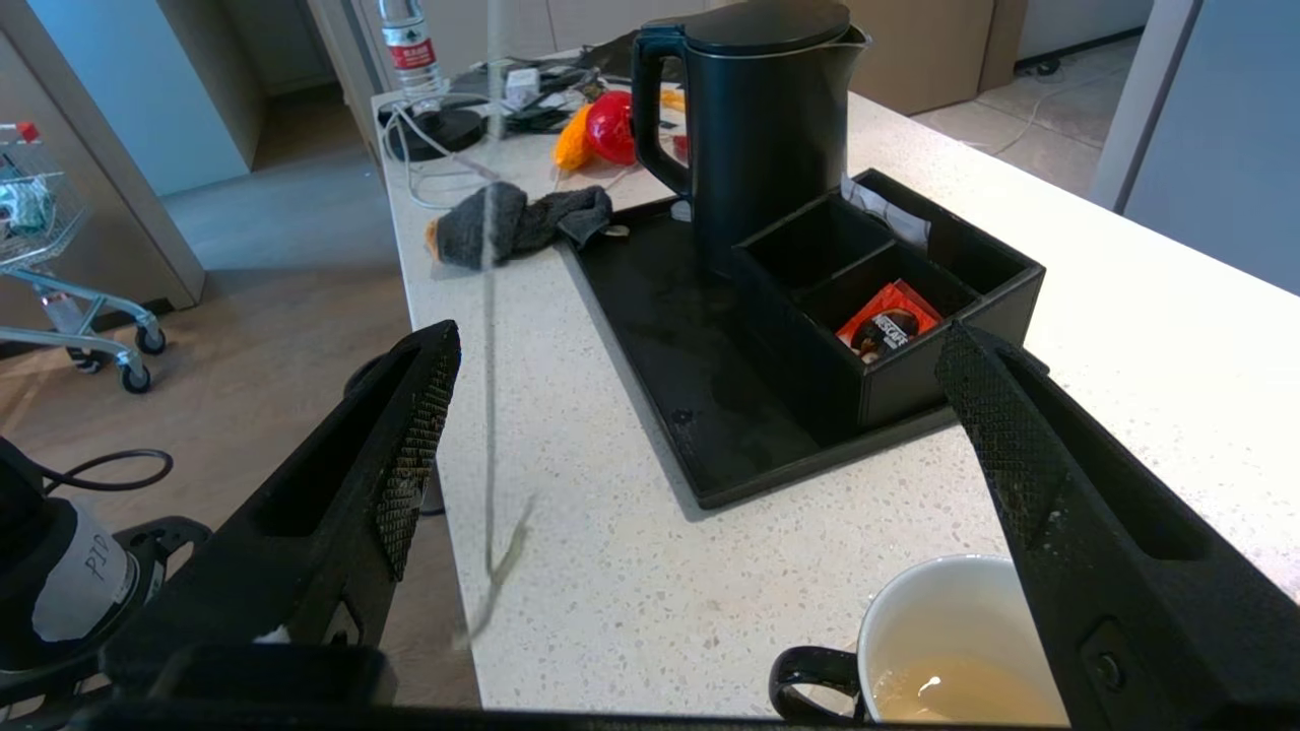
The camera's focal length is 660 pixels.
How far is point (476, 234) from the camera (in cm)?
60.1
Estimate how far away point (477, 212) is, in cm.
60.7
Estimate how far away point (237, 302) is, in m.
2.34
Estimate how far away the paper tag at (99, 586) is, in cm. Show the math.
Physical span ≈ 4.9 cm
Edges: (52, 569), (126, 596)
Span in pixels = √((126 - 52)² + (596 - 569)²) = 79 px
Depth = focal length · physical span / span in pixels = 660 · 4.9 / 79 = 40.9 cm
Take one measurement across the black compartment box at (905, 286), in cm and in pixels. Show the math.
Physical span ≈ 15.2 cm
Edges: (776, 361), (993, 237)
Span in pixels = √((993 - 776)² + (361 - 237)²) = 250 px
